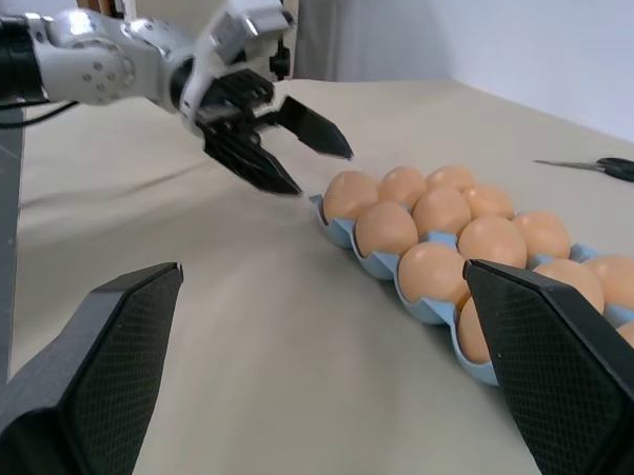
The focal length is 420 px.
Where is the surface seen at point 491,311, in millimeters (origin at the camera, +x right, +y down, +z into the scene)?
(39, 16, 93)

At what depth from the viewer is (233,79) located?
296 mm

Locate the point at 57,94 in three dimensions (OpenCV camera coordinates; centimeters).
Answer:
(-18.6, -10.3, 29.0)

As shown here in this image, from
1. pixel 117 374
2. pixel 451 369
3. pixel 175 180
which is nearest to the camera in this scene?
pixel 117 374

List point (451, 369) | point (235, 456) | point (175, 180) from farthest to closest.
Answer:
point (175, 180) → point (451, 369) → point (235, 456)

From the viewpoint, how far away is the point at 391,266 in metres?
0.261

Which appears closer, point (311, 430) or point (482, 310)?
point (482, 310)

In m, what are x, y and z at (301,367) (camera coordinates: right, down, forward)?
(-0.008, 0.069, 0.220)

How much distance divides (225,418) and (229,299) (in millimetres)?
84

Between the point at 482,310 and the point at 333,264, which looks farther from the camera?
the point at 333,264

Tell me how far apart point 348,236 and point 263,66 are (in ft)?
0.471

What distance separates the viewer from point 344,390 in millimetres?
210

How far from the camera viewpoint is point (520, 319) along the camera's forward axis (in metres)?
0.080

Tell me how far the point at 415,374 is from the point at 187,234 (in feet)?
0.638

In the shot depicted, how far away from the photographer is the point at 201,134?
310 mm

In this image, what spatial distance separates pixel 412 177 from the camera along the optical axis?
1.078ft

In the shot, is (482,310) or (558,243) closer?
(482,310)

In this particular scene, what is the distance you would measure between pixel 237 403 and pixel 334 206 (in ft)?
0.537

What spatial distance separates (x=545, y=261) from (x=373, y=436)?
0.168 metres

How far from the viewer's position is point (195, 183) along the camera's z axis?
391mm

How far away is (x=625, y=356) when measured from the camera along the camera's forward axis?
6.2 cm

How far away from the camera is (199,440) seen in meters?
0.179

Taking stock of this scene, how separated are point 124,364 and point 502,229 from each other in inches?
9.91
